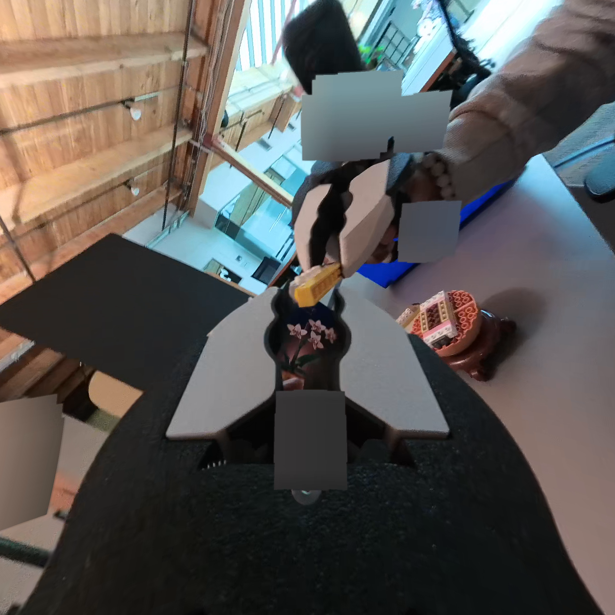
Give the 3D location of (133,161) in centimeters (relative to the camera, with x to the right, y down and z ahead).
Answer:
(-239.9, -201.5, 355.6)

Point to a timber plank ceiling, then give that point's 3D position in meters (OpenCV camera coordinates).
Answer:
[83,110], at (-2.444, -2.154, 2.814)

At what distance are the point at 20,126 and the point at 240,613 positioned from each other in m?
3.944

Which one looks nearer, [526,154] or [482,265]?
[526,154]

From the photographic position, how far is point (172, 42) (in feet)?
10.326

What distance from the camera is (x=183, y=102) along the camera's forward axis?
13.550ft

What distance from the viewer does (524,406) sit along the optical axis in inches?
8.43

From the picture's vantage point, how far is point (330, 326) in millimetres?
512

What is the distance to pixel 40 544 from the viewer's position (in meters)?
2.910

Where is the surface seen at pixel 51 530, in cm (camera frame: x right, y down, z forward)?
(-299.5, 261.6, 302.1)

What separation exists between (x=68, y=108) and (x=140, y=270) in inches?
142.06

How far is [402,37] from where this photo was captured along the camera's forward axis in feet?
13.900

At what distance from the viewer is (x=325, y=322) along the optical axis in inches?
20.08

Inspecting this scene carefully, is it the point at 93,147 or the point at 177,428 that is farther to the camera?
the point at 93,147

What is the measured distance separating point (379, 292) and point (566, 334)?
0.377 meters

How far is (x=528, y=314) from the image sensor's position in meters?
0.257

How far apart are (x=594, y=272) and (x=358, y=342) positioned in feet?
0.911

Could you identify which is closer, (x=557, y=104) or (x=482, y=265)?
(x=557, y=104)
